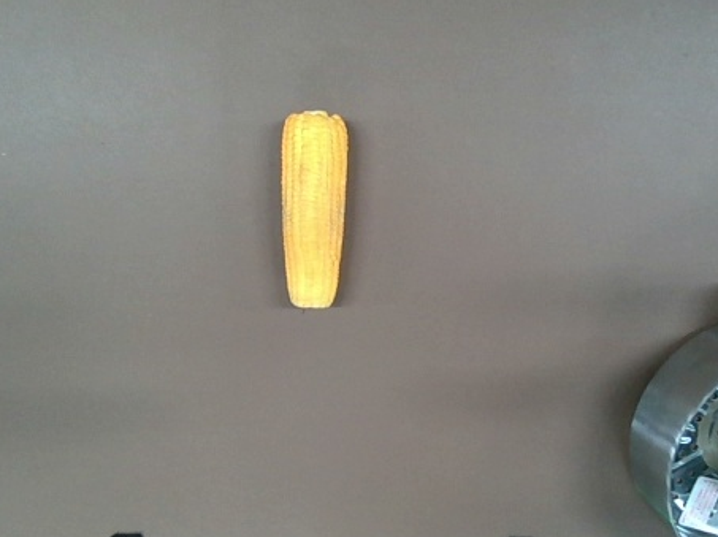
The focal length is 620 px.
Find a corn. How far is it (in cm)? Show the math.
Pixel: (313, 182)
Opposite edges: (315, 111), (315, 306)
Apparent span = 306 - 111 = 195 px
Actual span ~ 15.1 cm
Distance = focal length * actual span / apparent span = 620 * 15.1 / 195 = 48.0 cm
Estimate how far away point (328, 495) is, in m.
0.588
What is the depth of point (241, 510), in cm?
59.0
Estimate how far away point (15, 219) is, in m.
0.512
